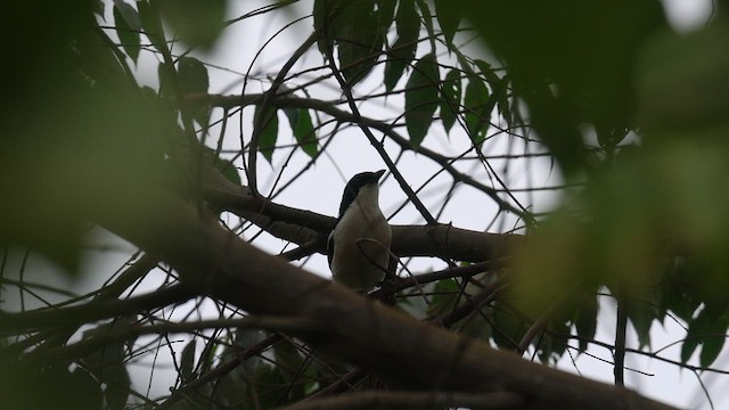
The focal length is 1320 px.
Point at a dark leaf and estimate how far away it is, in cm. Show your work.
Pixel: (422, 98)
Endpoints: (415, 146), (427, 55)
Size in pixels = √((427 - 415)² + (146 - 55)²) = 92 px
Actual size ≈ 9.0 cm
Depth = focal length · actual size / size in pixels = 1320 · 9.0 / 92 = 129.1 cm
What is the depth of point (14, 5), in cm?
62.3
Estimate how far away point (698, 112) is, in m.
0.628
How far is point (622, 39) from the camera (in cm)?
62.4
